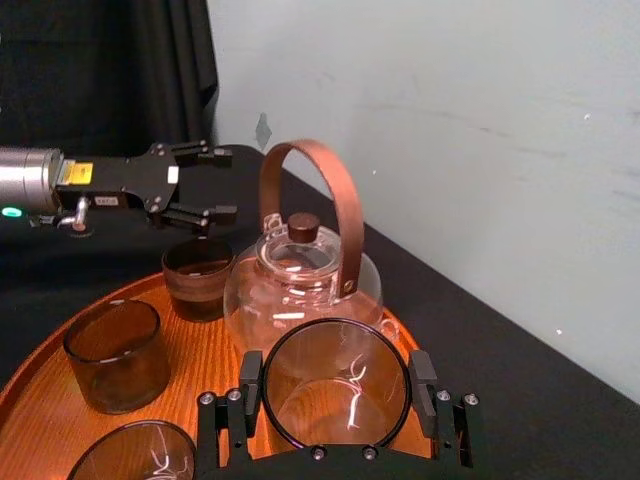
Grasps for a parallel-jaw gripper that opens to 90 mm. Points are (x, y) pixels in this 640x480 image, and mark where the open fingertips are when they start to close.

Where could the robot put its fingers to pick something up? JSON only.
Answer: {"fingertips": [[57, 378], [177, 335]]}

